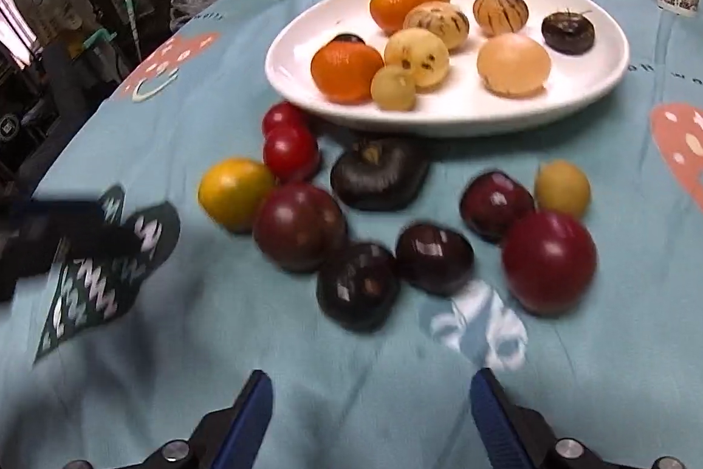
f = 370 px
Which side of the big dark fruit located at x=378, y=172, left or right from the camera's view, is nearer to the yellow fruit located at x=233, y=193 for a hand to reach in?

left

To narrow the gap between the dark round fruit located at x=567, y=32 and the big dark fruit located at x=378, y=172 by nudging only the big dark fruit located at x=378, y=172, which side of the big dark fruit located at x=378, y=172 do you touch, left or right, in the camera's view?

left

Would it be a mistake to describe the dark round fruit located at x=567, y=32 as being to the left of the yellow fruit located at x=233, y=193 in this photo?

yes

